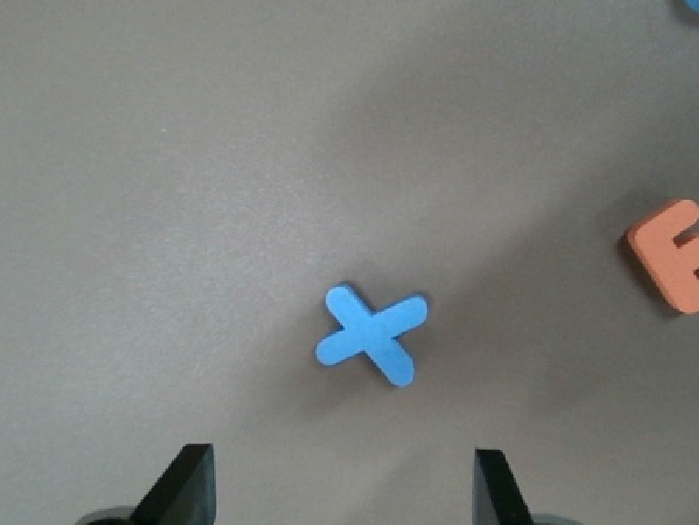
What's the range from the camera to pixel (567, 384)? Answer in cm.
19 cm
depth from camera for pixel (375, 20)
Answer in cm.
18 cm
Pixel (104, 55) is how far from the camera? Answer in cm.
19 cm
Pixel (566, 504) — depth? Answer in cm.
20 cm
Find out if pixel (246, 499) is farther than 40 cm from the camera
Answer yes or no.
no
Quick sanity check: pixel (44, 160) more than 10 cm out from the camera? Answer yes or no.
yes
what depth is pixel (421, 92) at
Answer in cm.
18 cm
